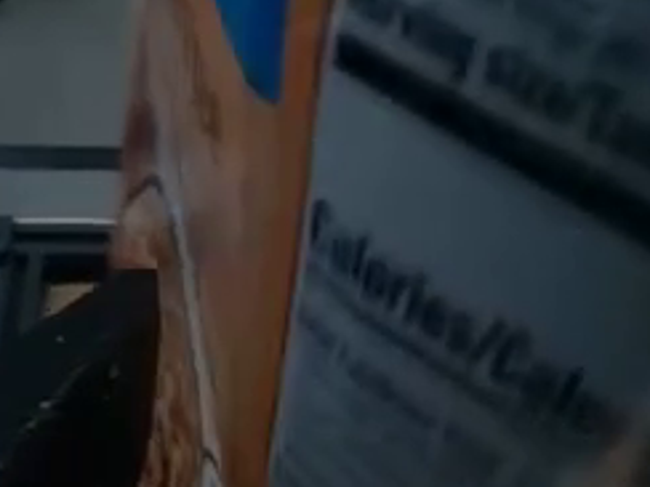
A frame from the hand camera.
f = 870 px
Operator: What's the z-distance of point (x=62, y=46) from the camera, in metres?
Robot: about 2.011 metres
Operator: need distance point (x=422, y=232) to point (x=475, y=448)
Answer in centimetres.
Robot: about 1.9 centimetres
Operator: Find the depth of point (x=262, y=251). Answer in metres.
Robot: about 0.075 metres
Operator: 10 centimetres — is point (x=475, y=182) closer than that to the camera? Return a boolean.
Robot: true
